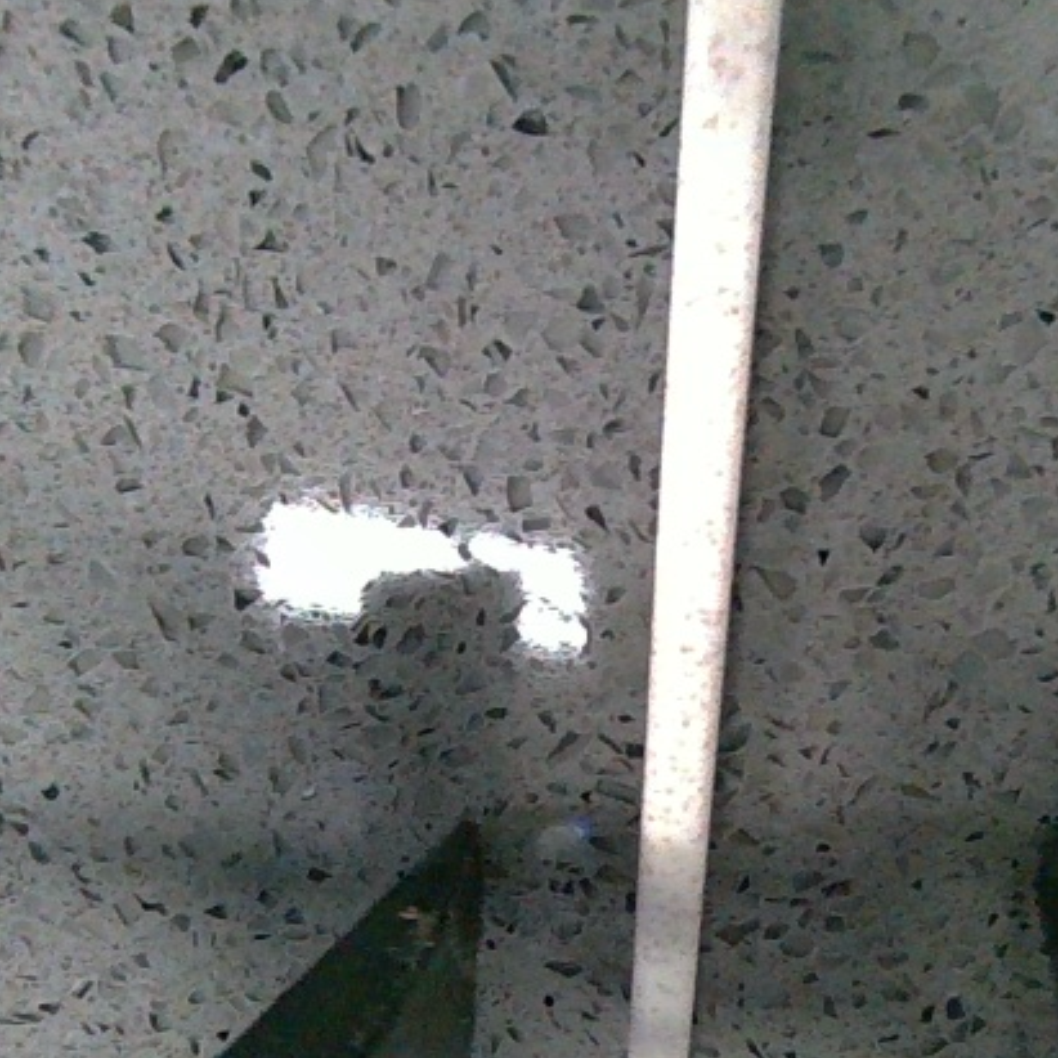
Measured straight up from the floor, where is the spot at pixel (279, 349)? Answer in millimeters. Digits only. 0
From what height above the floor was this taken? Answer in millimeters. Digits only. 93
